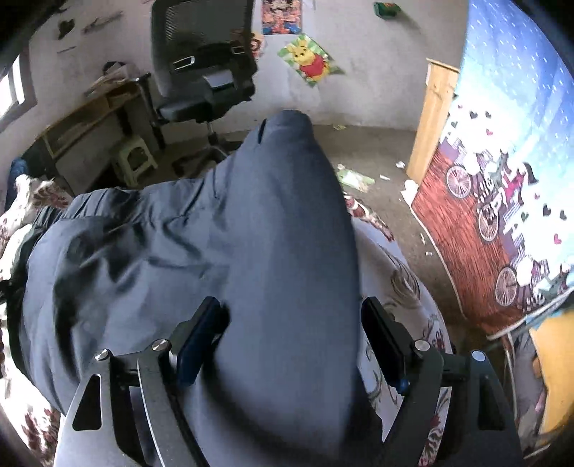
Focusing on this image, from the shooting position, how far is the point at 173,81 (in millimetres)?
574

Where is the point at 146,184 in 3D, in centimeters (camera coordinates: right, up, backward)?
(-95.6, 39.2, -122.8)

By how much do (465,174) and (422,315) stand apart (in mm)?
561

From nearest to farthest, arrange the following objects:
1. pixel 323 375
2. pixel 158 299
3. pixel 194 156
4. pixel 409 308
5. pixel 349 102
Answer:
pixel 323 375 → pixel 158 299 → pixel 409 308 → pixel 194 156 → pixel 349 102

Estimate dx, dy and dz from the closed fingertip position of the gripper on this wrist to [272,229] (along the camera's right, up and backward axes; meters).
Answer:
(-0.008, 0.042, 0.031)

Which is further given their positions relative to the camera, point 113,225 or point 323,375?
point 113,225

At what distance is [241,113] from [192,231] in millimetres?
1685

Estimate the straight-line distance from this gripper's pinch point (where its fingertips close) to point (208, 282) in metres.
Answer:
0.053

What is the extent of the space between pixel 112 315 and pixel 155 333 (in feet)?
0.175

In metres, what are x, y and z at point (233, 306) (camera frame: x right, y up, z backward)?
(-0.025, -0.029, -0.096)

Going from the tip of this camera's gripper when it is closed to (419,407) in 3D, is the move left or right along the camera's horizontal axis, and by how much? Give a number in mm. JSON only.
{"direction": "right", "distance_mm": 35}

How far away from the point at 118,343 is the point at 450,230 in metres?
0.828

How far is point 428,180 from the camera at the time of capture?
2.060ft

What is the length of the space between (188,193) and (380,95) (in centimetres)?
183.6

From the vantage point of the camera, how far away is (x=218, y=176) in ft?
0.581

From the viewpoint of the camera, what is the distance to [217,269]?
13.5 cm

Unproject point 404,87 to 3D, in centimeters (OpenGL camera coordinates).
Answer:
(94.4, 126.5, -128.8)

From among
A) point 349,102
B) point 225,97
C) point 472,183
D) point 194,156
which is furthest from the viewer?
point 349,102

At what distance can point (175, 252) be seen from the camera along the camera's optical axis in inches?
6.21

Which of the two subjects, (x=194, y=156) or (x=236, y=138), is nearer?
(x=194, y=156)

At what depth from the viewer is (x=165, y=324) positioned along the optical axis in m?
0.114

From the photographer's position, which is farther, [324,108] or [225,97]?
[324,108]

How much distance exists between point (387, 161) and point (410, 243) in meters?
0.661

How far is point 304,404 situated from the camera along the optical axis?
0.060 m

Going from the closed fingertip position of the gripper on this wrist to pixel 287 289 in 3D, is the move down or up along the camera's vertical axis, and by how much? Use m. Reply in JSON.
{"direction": "up", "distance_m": 0.019}

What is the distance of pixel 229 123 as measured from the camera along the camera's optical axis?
5.068ft

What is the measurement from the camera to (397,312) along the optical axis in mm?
213
